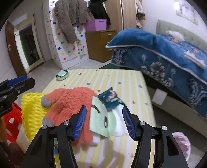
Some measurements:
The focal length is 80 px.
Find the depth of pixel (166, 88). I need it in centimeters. Approx. 37.4 centimeters.
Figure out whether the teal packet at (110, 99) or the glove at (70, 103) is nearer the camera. The glove.
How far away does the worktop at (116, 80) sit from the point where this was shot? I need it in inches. Approx. 12.4 inches.
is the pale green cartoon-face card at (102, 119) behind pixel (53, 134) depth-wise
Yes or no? Yes.
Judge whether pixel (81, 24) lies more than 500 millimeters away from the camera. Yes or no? Yes.
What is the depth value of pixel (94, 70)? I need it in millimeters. Approx. 388 millimeters.
